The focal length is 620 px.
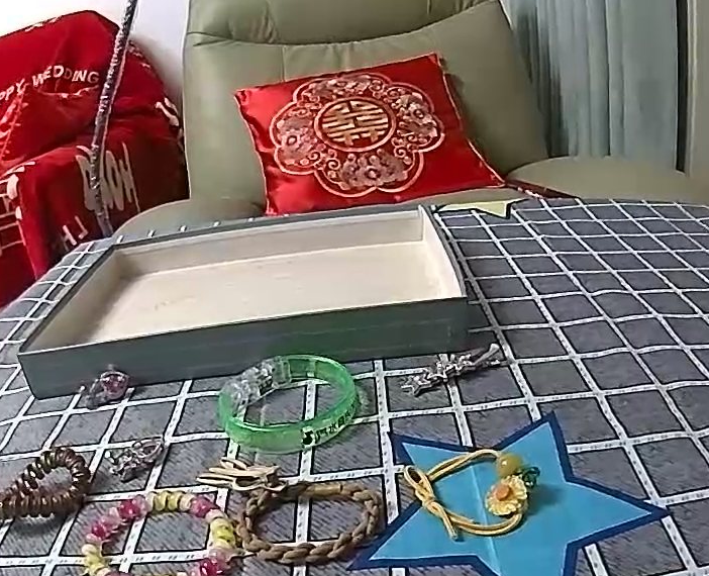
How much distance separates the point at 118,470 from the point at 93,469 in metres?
0.018

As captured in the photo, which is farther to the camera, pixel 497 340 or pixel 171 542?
pixel 497 340

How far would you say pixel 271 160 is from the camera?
1.119 m

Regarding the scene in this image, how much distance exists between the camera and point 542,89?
1.504 metres

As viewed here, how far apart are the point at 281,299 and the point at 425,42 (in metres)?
1.037

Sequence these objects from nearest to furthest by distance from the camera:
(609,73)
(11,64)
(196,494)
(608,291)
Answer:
(196,494) → (608,291) → (609,73) → (11,64)

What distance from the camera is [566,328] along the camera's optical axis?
0.390 m

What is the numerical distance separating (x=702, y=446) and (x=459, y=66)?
46.05 inches

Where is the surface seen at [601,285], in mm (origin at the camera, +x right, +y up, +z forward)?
(186, 8, 449)

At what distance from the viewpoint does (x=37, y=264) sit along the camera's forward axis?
3.297 ft

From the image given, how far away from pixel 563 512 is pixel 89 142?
4.384 feet

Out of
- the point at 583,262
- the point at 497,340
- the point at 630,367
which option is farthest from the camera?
the point at 583,262

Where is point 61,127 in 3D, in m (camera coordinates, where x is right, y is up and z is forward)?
(-0.633, 0.381, 1.238)

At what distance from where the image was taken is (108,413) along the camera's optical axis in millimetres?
349

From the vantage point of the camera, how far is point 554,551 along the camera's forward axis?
0.221 metres

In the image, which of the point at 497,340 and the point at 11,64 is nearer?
the point at 497,340

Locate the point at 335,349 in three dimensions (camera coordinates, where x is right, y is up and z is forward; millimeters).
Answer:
(-11, -36, 369)

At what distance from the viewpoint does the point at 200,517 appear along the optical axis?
0.260 metres

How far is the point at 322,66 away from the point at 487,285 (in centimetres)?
96.9

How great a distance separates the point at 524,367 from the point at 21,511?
0.287 m

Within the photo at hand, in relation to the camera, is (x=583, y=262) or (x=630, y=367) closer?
(x=630, y=367)

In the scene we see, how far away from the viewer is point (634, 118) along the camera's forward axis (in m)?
1.119

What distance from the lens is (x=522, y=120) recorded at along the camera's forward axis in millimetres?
1320
